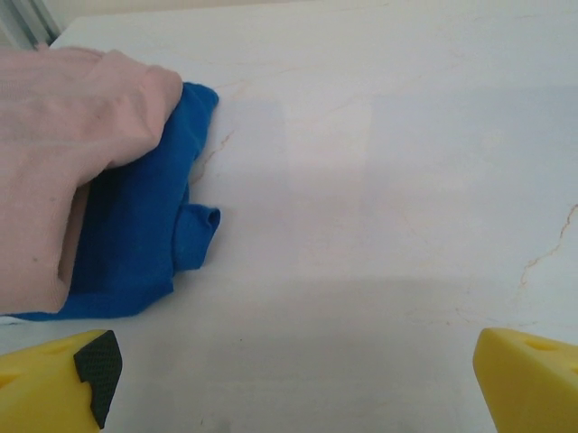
does the blue garment @ 135,244 sit closer to the lens than the surface at 298,410 does
Yes or no? No
Estimate how far the surface at 79,253 lies from the blue garment @ 135,244 in the physical scene. Report lengths in cm. Estimated: 2.4 cm.
Straight-line distance, the surface at 285,99 to the surface at 303,314 (cm)? ~16.7 cm
Quick one: the surface at 285,99 or the surface at 79,253, which is farther out from the camera? The surface at 285,99 lies farther out.
Depth comparison between the surface at 303,314 and the surface at 469,48: which is farther? The surface at 469,48 is further away.
Judging from the image, how far is the surface at 457,145 from the surface at 469,48 (cm)? The distance is about 12.6 cm.
What's the camera depth reading for the surface at 457,145 (cm)? The depth is 22.0 cm.
Estimate the distance that separates the surface at 191,236 and the surface at 298,410. Report lengths in cm. Roughly 8.9 cm.
